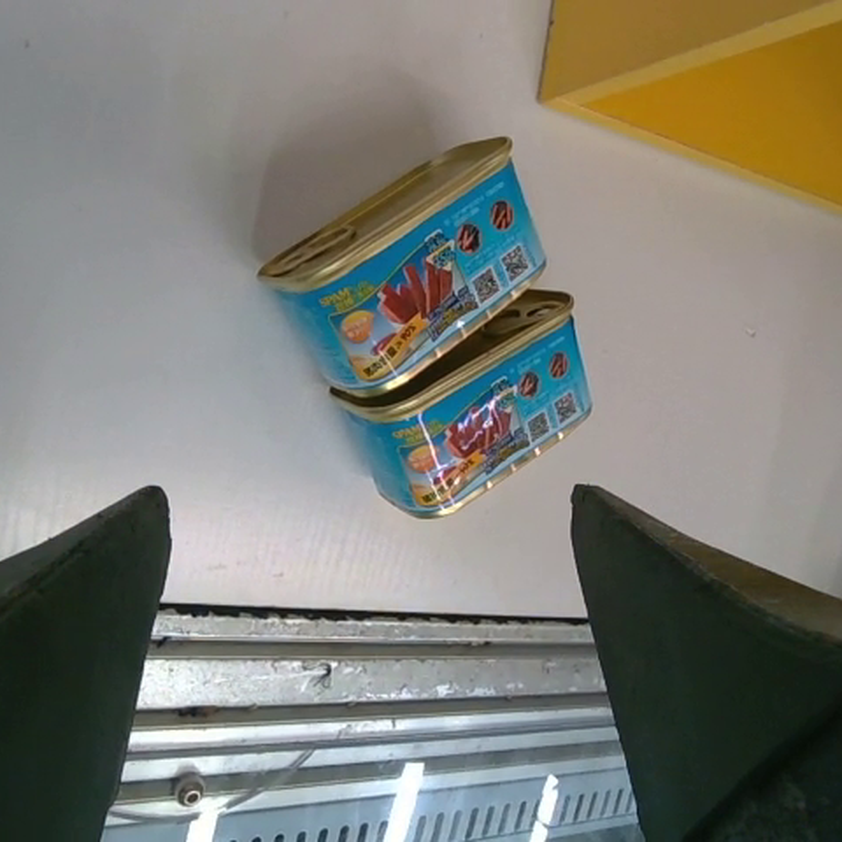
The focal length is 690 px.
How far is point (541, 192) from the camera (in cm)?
31.2
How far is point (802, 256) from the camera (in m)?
0.408
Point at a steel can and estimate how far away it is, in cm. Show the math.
Pixel: (411, 271)
Edges: (307, 339), (524, 203)
Span in pixels = sqrt((524 - 307)^2 + (339 - 203)^2) = 256 px
Real span ≈ 9.3 cm
Distance = focal length * real span / span in pixels = 690 * 9.3 / 256 = 25.1 cm
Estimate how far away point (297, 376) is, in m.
0.273
